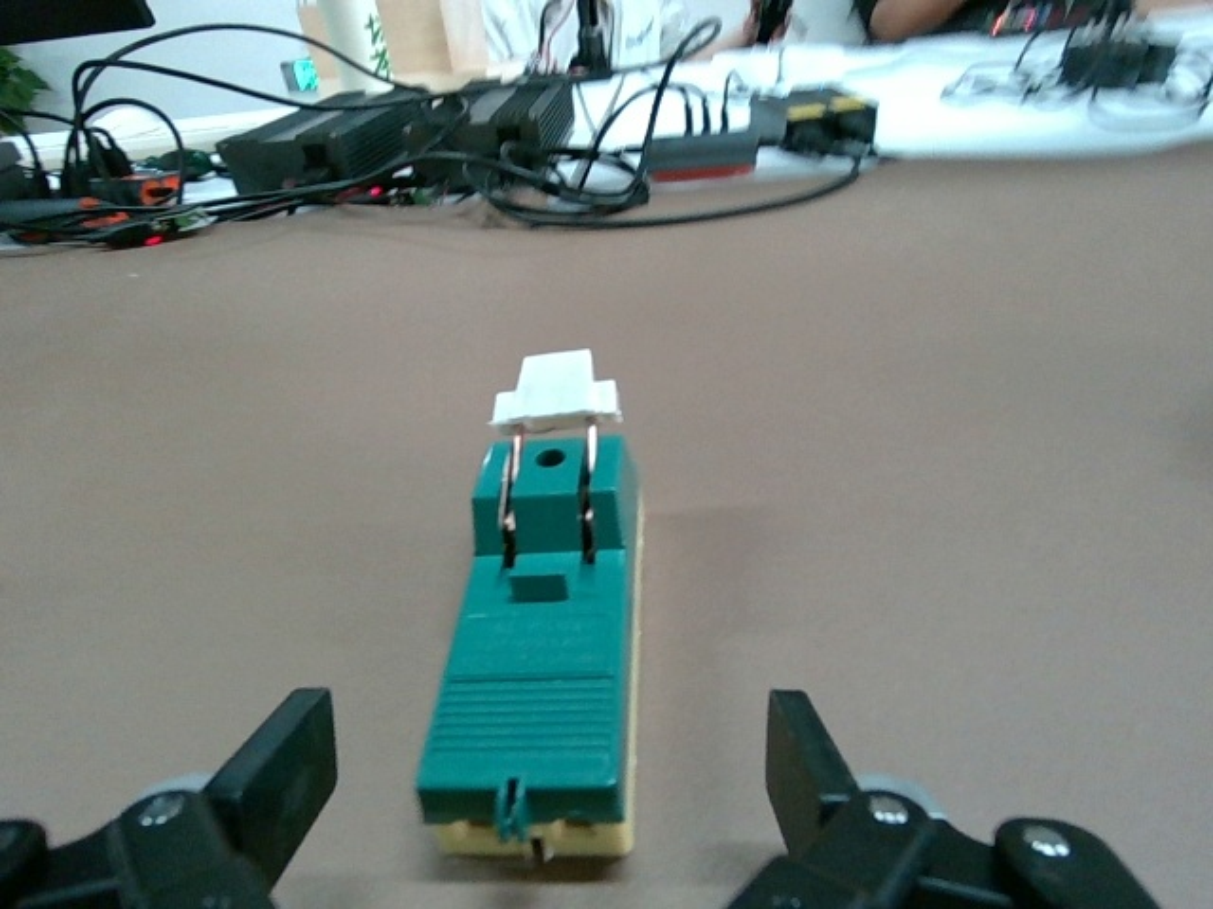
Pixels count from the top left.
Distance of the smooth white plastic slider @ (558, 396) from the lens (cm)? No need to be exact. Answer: It's 22 cm away.
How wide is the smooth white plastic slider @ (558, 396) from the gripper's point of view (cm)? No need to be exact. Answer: Around 4 cm across.
